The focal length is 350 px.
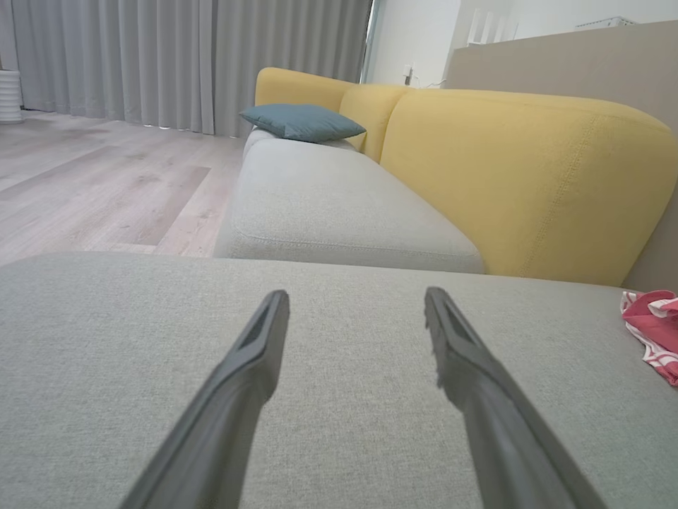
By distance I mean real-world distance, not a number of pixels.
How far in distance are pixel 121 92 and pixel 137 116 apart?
22.6 cm

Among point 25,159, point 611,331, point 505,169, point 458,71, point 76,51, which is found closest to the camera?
point 611,331

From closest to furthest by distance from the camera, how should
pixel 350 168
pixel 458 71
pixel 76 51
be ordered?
1. pixel 350 168
2. pixel 458 71
3. pixel 76 51

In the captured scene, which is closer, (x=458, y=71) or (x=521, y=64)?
(x=521, y=64)

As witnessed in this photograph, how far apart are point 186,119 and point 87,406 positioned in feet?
12.171

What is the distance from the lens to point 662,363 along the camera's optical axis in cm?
34.2

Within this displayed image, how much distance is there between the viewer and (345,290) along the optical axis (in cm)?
41.3

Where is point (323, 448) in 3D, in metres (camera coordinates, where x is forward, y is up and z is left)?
(0.221, -0.128, 0.010)

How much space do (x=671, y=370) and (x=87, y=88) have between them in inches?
163.79

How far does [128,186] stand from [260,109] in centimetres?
75.1

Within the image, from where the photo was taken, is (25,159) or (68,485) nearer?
(68,485)

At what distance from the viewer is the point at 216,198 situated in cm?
178.6

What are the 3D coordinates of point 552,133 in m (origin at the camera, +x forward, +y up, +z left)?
(0.659, 0.236, -0.418)

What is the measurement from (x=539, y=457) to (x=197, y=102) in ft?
12.725

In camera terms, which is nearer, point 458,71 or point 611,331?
point 611,331

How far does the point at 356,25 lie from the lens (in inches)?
130.78

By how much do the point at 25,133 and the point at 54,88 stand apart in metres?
1.096

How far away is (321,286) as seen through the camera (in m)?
0.413

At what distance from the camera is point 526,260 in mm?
702

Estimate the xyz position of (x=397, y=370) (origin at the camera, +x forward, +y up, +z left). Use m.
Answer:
(0.292, -0.101, -0.050)

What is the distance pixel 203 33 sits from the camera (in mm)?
3137

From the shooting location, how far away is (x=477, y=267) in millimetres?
740

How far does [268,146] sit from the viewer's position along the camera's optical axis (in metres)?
1.346
